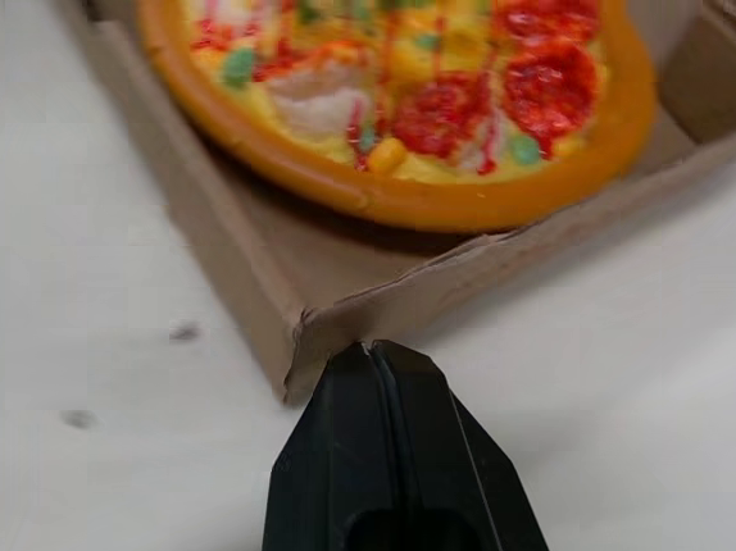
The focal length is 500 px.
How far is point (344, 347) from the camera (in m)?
0.095
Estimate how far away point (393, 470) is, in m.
0.061
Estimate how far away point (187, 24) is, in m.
0.139
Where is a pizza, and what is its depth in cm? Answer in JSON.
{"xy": [419, 114], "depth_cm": 14.1}
